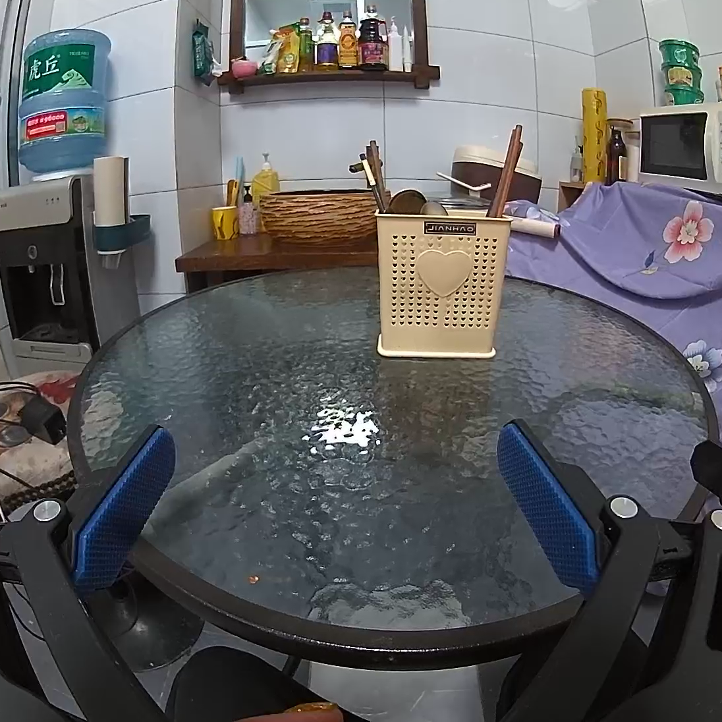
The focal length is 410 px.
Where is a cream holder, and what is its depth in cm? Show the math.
Pixel: (441, 288)
Edges: (380, 285), (502, 287)
Apparent size = sqrt((502 - 380)**2 + (287 - 285)**2) = 122 px
Physical size ~ 13.0 cm
Distance from the camera = focal length * physical size / apparent size = 410 * 13.0 / 122 = 43.7 cm
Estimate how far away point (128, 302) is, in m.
1.063
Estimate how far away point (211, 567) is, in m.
0.187
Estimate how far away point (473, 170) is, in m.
1.149
